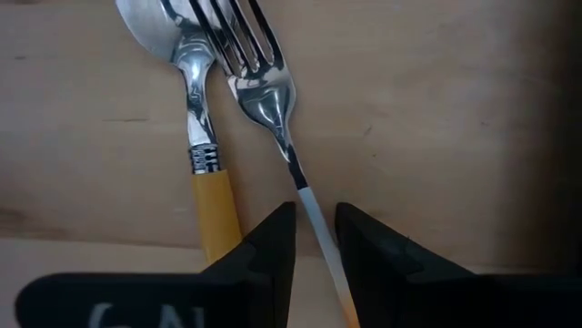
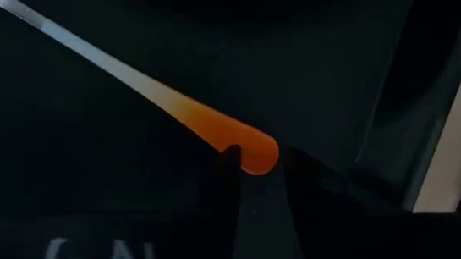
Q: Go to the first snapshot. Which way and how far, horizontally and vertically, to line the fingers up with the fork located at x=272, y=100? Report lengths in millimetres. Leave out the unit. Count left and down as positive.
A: 17, -43
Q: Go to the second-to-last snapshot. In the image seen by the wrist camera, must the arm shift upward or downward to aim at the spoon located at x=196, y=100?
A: up
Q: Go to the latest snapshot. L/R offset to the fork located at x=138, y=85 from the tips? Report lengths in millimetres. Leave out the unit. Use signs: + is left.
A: 48
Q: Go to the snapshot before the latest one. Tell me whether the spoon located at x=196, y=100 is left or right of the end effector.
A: left
